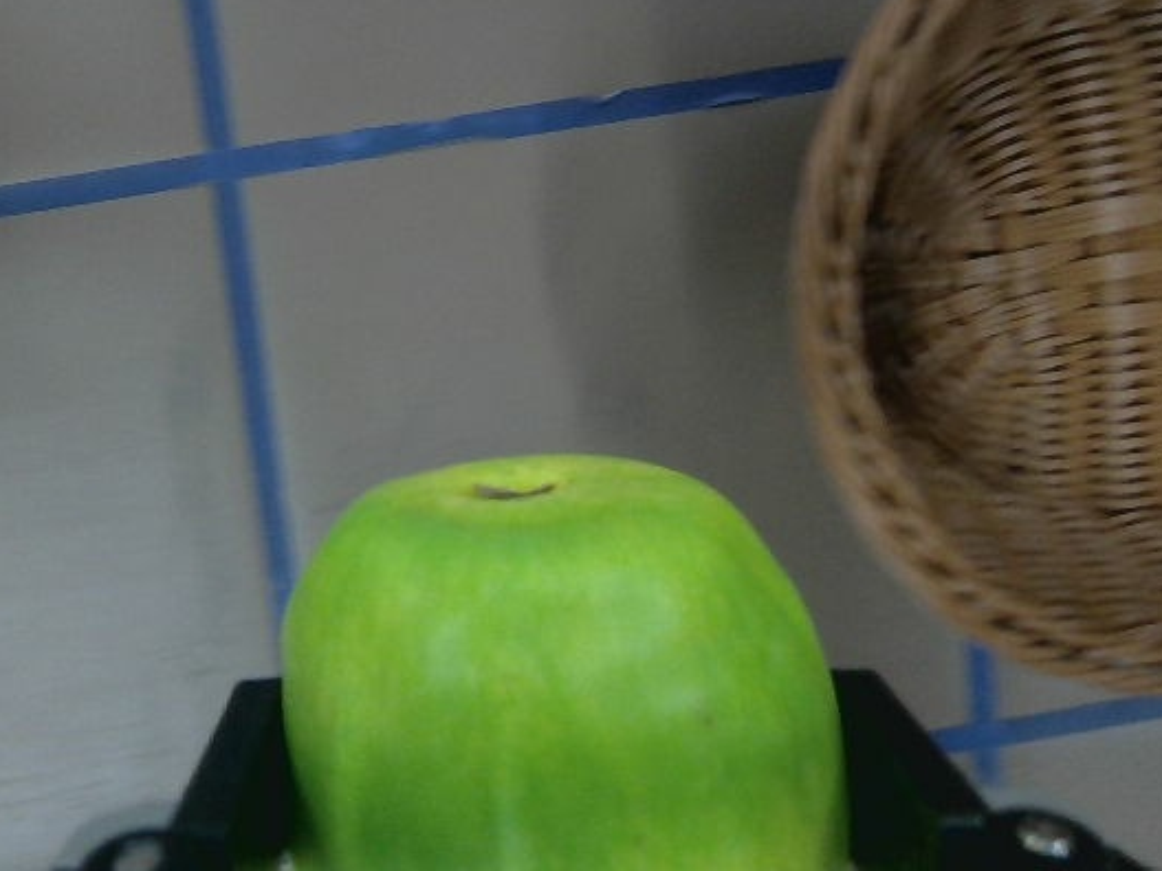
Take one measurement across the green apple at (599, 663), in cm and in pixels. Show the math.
True size ≈ 7.6 cm
Edges: (284, 663), (826, 663)
Size in pixels = 826 - 284 = 542 px
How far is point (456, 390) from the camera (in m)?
0.345
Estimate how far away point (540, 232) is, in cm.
34.0
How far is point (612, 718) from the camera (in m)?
0.125
